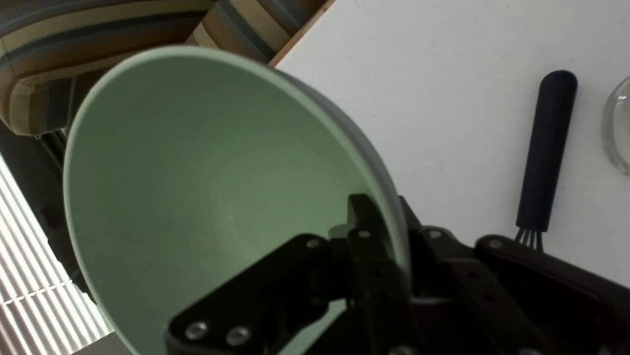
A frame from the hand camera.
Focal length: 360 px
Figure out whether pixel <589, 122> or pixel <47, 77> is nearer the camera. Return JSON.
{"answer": "pixel <589, 122>"}

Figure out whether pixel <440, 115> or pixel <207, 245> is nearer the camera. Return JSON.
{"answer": "pixel <207, 245>"}

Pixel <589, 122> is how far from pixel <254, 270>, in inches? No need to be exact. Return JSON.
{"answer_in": 11}

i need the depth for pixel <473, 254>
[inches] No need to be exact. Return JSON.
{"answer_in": 5}

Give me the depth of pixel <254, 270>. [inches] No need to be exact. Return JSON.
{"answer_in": 4}

